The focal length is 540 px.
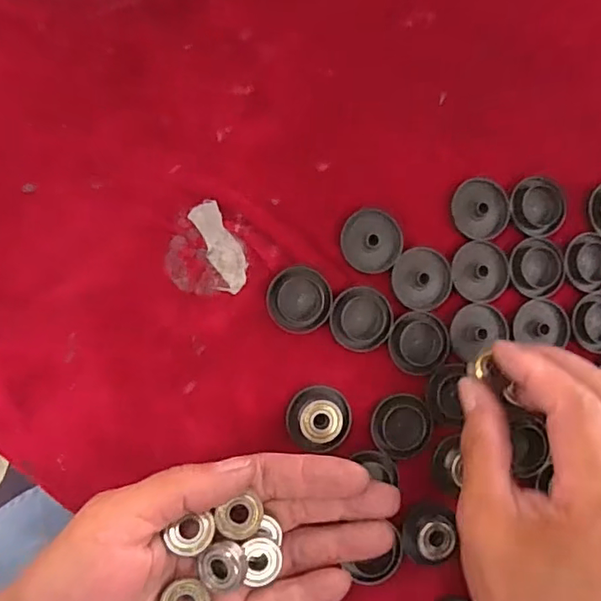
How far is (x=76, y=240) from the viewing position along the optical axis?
266 millimetres

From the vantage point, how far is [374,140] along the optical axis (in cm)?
28.9

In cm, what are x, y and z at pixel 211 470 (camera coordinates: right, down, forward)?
(-3.7, 7.1, 22.5)

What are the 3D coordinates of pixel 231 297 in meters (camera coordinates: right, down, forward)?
(-0.035, -0.001, 0.275)

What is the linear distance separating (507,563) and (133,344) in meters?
0.192

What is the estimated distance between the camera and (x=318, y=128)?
28.5 centimetres

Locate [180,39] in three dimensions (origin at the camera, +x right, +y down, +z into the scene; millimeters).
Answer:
(-61, -132, 275)

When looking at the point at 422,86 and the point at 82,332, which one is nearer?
the point at 82,332

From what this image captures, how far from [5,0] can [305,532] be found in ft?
0.966

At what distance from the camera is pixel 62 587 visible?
20.2cm

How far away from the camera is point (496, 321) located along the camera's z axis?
0.294 meters

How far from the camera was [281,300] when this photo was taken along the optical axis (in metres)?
0.274

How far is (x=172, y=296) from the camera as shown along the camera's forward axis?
10.62 inches

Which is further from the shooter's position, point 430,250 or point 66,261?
point 430,250

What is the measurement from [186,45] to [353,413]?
8.14 inches

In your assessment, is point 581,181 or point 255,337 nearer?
point 255,337

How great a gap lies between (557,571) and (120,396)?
7.99 inches

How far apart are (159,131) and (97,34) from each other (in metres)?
0.057

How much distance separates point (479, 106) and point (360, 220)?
3.76 inches

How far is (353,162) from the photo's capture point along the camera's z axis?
287mm

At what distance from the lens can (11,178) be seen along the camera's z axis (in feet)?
0.859
